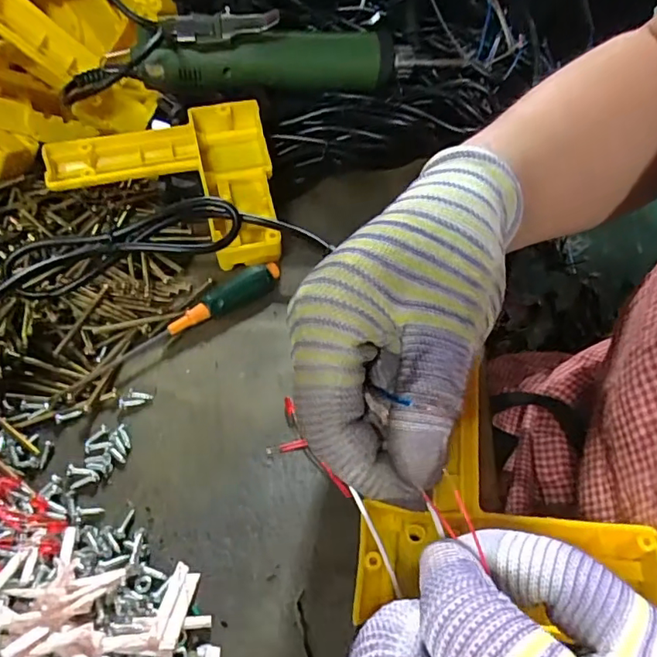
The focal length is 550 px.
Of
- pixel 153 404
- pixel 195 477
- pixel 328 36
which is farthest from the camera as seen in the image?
pixel 328 36

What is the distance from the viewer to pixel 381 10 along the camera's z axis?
46.6 cm

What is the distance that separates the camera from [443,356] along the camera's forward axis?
0.622 ft

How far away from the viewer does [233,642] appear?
21.8 cm

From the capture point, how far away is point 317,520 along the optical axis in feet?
0.820

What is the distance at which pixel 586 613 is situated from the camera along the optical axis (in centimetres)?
15.4

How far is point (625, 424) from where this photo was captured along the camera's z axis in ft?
0.789

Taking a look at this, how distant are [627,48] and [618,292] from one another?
0.254 m

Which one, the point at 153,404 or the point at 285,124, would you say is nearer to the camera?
the point at 153,404

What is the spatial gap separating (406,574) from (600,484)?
107 mm

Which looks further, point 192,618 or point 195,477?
point 195,477

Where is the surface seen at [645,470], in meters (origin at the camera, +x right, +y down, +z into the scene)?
(0.132, 0.060, 0.227)

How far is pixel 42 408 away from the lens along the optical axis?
0.958 ft

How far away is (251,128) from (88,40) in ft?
0.593

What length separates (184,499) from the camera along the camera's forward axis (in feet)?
0.852

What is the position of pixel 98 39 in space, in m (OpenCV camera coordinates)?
(-0.187, -0.234, 0.452)

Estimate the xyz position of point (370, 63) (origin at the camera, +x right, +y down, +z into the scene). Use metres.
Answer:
(0.031, -0.195, 0.413)

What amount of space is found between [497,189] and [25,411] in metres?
0.262

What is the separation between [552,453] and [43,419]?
11.73 inches

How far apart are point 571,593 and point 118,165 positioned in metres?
0.343

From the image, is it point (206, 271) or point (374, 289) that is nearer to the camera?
point (374, 289)

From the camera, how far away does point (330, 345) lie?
18.5cm

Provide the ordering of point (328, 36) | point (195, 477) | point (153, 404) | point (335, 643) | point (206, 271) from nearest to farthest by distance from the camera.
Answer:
point (335, 643) < point (195, 477) < point (153, 404) < point (206, 271) < point (328, 36)
